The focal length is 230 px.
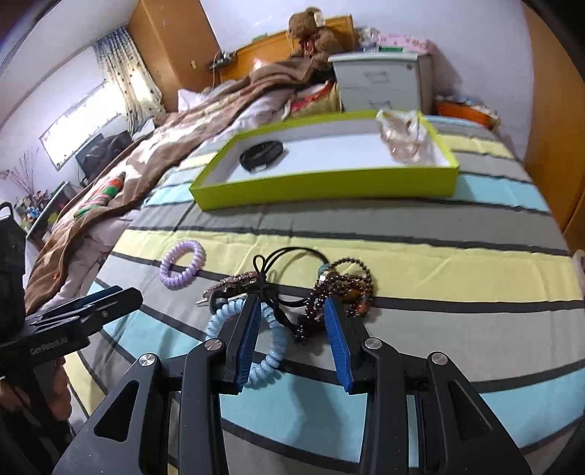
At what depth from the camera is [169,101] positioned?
184.8 cm

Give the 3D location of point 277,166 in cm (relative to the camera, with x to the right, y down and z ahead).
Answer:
(-1.7, -9.8, 26.8)

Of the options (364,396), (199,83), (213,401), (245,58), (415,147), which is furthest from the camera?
(199,83)

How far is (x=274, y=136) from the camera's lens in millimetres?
311

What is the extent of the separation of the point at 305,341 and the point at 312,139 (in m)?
0.272

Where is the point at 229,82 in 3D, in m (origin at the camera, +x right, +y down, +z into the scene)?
(-0.547, -1.443, 1.557)

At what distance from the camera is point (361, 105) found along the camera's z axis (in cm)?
84.3

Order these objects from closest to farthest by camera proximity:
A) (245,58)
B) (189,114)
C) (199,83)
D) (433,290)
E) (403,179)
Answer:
(433,290) → (403,179) → (189,114) → (245,58) → (199,83)

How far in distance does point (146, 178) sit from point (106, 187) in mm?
290

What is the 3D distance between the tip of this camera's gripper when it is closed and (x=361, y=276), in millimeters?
50

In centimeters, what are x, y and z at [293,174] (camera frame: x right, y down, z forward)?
(0.2, -6.1, 18.8)

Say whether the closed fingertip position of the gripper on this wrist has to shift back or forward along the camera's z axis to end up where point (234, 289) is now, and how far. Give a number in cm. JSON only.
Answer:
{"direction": "forward", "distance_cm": 2.1}

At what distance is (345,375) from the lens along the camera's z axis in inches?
2.73

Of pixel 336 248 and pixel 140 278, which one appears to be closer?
pixel 336 248

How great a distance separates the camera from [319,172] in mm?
181

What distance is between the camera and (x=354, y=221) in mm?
180

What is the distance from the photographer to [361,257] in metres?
0.156

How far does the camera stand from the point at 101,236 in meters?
0.465

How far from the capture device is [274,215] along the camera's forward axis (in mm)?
212

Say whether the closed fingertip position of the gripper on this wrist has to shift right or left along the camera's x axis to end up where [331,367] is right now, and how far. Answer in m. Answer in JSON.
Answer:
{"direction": "right", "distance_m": 0.022}

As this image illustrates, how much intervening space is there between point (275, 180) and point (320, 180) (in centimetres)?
4.1

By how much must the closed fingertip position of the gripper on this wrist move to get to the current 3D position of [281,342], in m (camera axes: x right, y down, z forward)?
(-0.007, 0.021, -0.005)

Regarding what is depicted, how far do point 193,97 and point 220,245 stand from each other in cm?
202.7

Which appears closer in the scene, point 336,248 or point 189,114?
point 336,248

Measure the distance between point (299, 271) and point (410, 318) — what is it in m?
0.084

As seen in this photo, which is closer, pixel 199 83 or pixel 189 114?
pixel 189 114

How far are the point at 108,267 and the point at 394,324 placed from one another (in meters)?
0.360
